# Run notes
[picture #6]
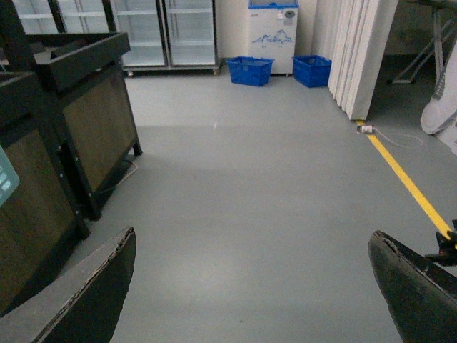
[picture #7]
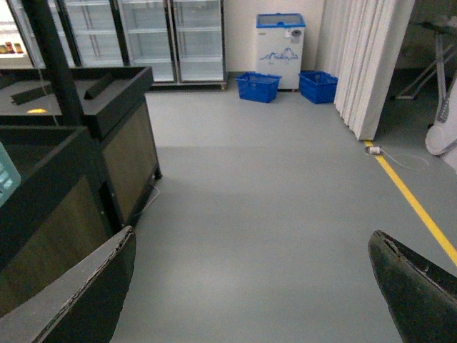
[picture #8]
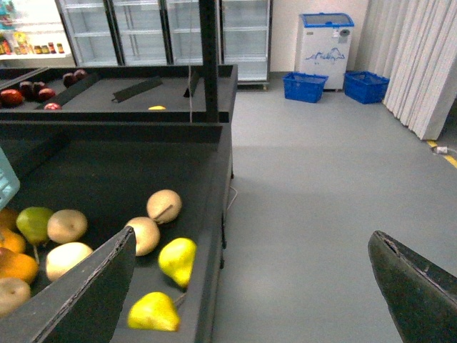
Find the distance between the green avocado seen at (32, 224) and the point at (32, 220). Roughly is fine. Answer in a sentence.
The estimated distance from the point at (32, 220) to the green avocado seen at (32, 224) is 6 mm.
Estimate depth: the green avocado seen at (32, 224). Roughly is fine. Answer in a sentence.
The green avocado seen at (32, 224) lies at roughly 593 mm from the camera.
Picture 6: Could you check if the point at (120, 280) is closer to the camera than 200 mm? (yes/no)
yes
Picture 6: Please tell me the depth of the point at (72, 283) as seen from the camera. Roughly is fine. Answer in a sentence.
The range from the camera to the point at (72, 283) is 71 mm.
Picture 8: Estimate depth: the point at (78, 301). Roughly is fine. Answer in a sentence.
Judging by eye, the point at (78, 301) is 68 mm from the camera.
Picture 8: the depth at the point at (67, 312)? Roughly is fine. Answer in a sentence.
The point at (67, 312) appears at a camera distance of 64 mm.
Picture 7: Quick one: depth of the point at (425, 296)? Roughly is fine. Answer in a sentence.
Looking through the camera, the point at (425, 296) is about 74 mm away.
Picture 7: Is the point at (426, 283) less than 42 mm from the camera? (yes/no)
no
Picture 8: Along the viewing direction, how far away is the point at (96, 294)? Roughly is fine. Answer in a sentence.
In camera coordinates, the point at (96, 294) has a depth of 75 mm.
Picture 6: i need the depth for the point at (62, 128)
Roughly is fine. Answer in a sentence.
The camera is separated from the point at (62, 128) by 1047 mm.
